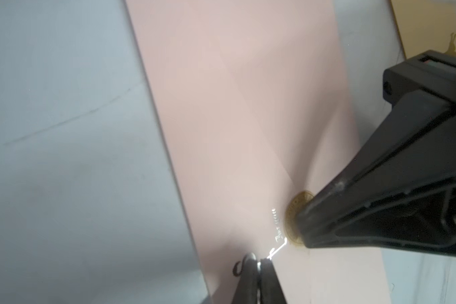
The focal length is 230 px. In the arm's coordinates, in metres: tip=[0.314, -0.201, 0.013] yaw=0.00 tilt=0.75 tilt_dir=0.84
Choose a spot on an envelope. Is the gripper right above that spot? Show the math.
Envelope: pixel (237, 89)
Going straight down, the gripper lands at: (254, 269)
Error right in the picture ≈ -0.010 m
Error up in the picture ≈ 0.073 m
Picture right, in the arm's axes = (cos(yaw), sin(yaw)) = (cos(0.00), sin(0.00)) = (1.000, 0.000)
Picture up, in the arm's axes = (-sin(yaw), cos(yaw)) = (0.000, 1.000)
Move = error right · picture right + error up · picture up = -0.010 · (1.000, 0.000) + 0.073 · (0.000, 1.000) = (-0.010, 0.073) m
Target = tip + move = (0.314, -0.201) + (-0.010, 0.073) = (0.304, -0.128) m
Distance to move = √((-0.010)² + 0.073²) = 0.074 m
Lined up (within 0.02 m)? 0.074 ≥ 0.02, so no
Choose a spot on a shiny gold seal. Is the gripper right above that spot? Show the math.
Shiny gold seal: pixel (292, 220)
Going straight down, the gripper lands at: (254, 269)
Error right in the picture ≈ 0.022 m
Error up in the picture ≈ 0.017 m
Picture right, in the arm's axes = (cos(yaw), sin(yaw)) = (cos(0.00), sin(0.00)) = (1.000, 0.000)
Picture up, in the arm's axes = (-sin(yaw), cos(yaw)) = (0.000, 1.000)
Move = error right · picture right + error up · picture up = 0.022 · (1.000, 0.000) + 0.017 · (0.000, 1.000) = (0.022, 0.017) m
Target = tip + move = (0.314, -0.201) + (0.022, 0.017) = (0.336, -0.184) m
Distance to move = √(0.022² + 0.017²) = 0.028 m
Lined up (within 0.02 m)? 0.028 ≥ 0.02, so no
